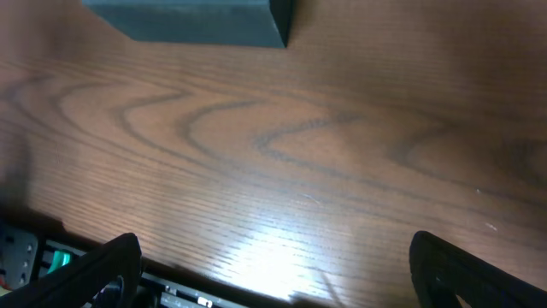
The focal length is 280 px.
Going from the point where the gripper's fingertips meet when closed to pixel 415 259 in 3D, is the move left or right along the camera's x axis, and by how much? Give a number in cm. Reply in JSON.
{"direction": "right", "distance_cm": 4.9}

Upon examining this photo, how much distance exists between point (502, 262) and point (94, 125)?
46.6cm

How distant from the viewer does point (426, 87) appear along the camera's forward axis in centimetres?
26.7

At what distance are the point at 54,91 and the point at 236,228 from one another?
0.32 meters

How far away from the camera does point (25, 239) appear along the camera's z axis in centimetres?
33.4

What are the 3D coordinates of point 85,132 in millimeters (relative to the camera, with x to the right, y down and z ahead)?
(-243, -27, 361)

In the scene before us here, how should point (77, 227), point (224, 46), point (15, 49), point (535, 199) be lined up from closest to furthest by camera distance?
point (535, 199), point (224, 46), point (77, 227), point (15, 49)

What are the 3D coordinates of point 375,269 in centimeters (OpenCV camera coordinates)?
(10.0, 11.1, 26.2)

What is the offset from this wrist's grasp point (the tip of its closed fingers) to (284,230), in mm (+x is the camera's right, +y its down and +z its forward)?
(14, 45, 192)

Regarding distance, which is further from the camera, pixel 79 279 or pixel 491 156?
pixel 491 156

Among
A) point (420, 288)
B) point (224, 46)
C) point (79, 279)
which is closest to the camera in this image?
point (79, 279)

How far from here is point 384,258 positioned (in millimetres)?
262

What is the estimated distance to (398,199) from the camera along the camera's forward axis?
263mm

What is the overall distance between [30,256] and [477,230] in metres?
0.48

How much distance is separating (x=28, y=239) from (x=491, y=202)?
1.645 ft

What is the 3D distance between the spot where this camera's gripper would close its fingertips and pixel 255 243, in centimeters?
20.8

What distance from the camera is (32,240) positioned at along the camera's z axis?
1.086 ft

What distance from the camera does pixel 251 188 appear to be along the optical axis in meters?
0.30

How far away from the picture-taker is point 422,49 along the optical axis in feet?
0.89

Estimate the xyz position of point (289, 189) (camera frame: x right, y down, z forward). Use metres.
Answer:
(0.019, 0.038, 0.290)

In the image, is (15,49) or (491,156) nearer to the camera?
(491,156)

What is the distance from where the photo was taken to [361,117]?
10.98 inches

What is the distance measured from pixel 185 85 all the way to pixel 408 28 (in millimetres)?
250

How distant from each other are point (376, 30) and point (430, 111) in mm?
99

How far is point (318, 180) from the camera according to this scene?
0.28m

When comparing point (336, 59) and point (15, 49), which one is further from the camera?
point (15, 49)

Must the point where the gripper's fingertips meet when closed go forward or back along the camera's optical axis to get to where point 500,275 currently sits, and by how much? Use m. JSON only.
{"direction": "back", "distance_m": 0.032}
